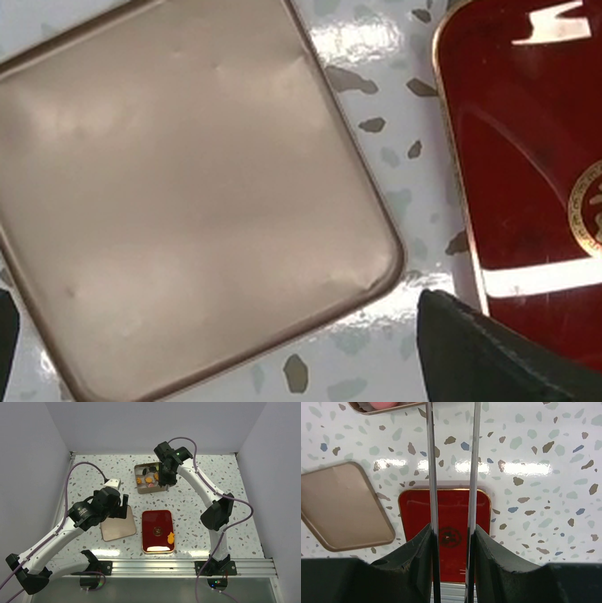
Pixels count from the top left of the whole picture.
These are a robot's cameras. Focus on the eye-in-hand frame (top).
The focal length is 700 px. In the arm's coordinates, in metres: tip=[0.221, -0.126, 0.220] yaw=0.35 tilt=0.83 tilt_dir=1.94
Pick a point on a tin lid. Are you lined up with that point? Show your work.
Tin lid: pixel (178, 175)
Spot straight below the gripper: (237, 232)
Error right in the image ≈ -0.030 m
Error up in the image ≈ 0.028 m
Image right, in the arm's axes = (cos(yaw), sin(yaw)) = (cos(0.35), sin(0.35)) = (0.939, 0.343)
Image up, in the arm's axes = (-sin(yaw), cos(yaw)) = (-0.343, 0.939)
Move = error right · image right + error up · image up = -0.030 · (0.939, 0.343) + 0.028 · (-0.343, 0.939) = (-0.038, 0.016) m
Target = tip + move = (0.221, -0.126) + (-0.038, 0.016) = (0.183, -0.110) m
Distance to move = √((-0.038)² + 0.016²) = 0.041 m
Lined up (within 0.02 m)? 0.041 ≥ 0.02, so no
